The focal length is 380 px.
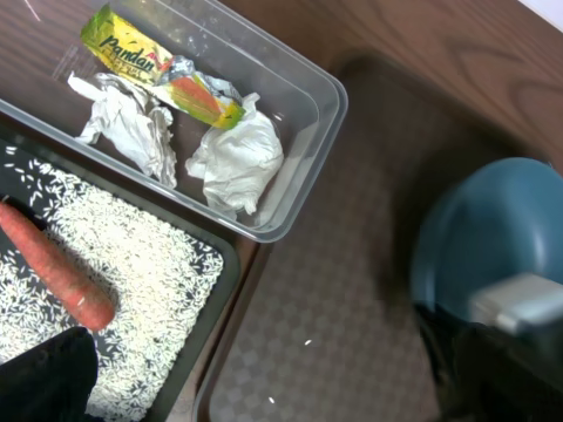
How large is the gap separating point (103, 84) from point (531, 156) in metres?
0.458

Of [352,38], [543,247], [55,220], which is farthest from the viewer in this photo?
[352,38]

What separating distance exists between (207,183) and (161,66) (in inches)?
4.14

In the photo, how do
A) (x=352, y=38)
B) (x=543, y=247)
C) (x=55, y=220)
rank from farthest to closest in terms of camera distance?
(x=352, y=38), (x=543, y=247), (x=55, y=220)

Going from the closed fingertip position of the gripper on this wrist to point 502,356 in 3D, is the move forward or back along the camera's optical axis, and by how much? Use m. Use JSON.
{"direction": "back", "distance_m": 0.019}

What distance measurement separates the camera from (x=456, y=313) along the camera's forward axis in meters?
0.344

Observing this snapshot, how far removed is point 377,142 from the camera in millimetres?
395

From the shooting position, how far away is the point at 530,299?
0.186 meters

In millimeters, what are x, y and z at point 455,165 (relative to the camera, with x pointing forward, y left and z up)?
(421, -190, 50)

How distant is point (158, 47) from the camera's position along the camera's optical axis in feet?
1.057

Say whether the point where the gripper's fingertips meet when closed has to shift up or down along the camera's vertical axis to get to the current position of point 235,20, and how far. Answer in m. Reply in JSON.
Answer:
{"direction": "up", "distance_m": 0.166}

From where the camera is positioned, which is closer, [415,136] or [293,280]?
[293,280]

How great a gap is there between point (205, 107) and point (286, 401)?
0.891 ft

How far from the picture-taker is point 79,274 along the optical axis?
0.296 meters

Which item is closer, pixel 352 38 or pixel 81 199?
pixel 81 199

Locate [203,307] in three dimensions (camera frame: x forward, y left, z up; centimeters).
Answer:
(33.8, 7.0, -8.6)

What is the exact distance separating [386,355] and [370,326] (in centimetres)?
3.5

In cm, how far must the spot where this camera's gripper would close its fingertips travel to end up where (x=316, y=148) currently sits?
20.8

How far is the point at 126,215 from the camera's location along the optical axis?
1.055 feet

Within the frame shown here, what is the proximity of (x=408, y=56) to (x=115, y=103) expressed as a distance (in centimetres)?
30.4

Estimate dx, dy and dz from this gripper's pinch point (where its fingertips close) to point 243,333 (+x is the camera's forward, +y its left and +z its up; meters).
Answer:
(0.250, 0.032, -0.077)

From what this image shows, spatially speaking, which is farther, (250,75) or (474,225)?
(474,225)

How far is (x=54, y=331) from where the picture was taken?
30.2cm

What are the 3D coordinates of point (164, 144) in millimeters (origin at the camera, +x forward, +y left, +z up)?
(303, 94, 53)

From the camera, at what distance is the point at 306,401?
1.175 feet

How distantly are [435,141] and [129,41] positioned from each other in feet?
1.041

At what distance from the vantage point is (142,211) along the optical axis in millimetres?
326
